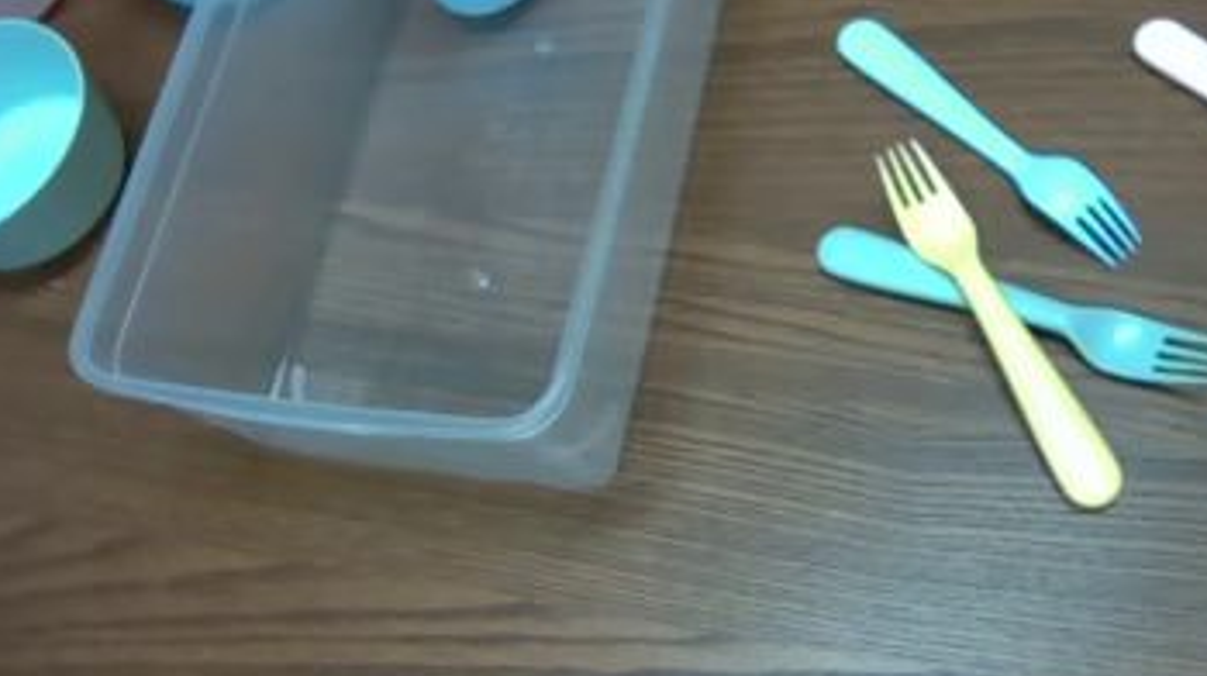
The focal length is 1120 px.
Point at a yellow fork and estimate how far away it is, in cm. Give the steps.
Pixel: (994, 325)
Edge pixels: (889, 150), (1108, 506)
Size in pixels = √((1108 − 889)² + (506 − 150)²) = 418 px
Actual size ≈ 16.7 cm
Distance = focal length × actual size / size in pixels = 1120 × 16.7 / 418 = 44.7 cm
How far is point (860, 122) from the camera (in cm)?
47.5
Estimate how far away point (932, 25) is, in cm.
48.5
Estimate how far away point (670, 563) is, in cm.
42.7
